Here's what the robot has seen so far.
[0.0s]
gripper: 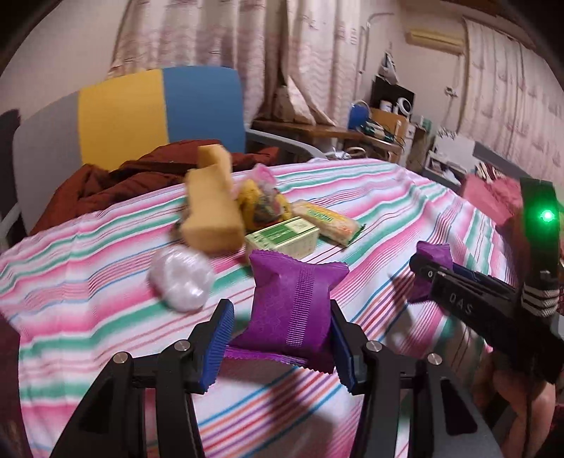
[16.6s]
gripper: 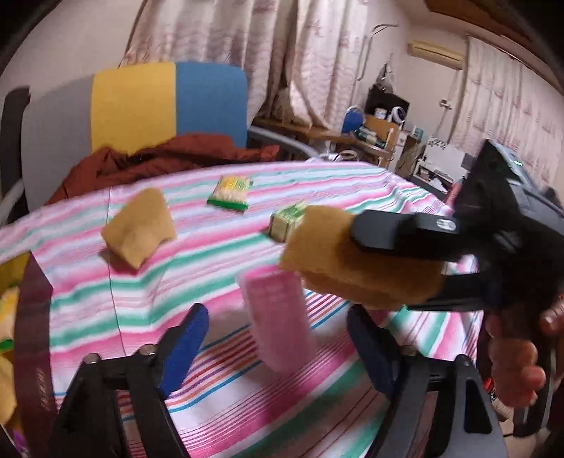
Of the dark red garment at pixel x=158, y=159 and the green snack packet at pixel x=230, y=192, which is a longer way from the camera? the dark red garment
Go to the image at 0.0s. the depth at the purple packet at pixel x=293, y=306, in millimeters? 92 mm
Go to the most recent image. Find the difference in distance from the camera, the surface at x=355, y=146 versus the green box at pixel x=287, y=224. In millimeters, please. 1386 mm
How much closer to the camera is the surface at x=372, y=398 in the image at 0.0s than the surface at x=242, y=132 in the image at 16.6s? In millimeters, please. 932 mm
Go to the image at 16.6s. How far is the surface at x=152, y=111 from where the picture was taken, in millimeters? 652 mm
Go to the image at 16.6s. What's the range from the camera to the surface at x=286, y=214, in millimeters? 265 mm
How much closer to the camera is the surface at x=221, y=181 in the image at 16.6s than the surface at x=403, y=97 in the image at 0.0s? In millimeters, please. 1343 mm
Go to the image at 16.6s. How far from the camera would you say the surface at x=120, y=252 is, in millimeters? 169 mm
